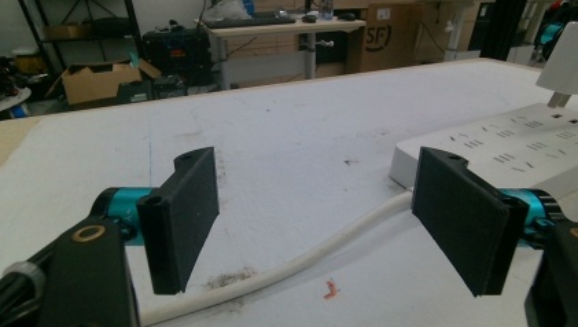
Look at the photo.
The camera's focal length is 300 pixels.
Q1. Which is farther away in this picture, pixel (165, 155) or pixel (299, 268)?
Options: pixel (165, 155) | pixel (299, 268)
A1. pixel (165, 155)

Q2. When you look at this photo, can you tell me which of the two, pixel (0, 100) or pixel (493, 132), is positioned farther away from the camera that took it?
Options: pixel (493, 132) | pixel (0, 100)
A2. pixel (0, 100)

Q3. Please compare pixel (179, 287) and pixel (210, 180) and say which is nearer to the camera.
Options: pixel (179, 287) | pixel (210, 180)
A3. pixel (179, 287)

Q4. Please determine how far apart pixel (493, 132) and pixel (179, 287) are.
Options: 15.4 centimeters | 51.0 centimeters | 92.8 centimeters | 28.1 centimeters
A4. 28.1 centimeters

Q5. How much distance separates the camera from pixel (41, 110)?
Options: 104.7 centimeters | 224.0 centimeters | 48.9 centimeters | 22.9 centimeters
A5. 224.0 centimeters

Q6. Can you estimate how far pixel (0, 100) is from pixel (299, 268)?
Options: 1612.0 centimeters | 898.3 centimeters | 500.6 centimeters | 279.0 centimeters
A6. 279.0 centimeters

